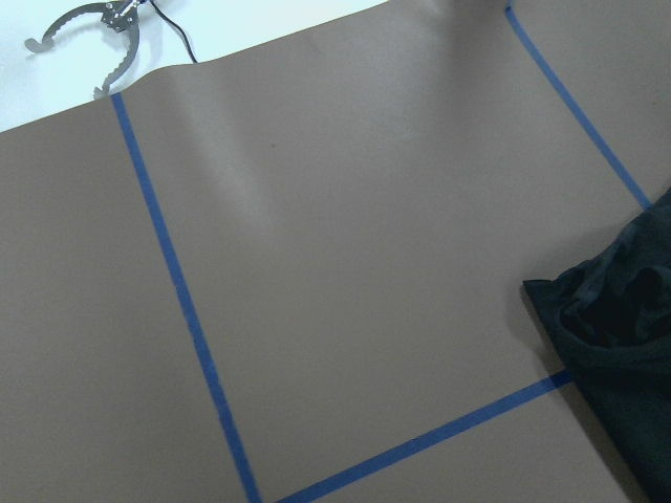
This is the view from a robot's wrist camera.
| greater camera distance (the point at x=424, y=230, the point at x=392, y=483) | point at x=424, y=230 |
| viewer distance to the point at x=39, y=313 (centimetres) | 40.0 |
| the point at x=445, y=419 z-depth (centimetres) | 36.9 |
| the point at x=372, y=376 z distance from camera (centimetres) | 38.0 |
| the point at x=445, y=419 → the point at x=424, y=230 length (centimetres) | 15.6 |
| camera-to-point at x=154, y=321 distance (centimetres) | 39.7 |
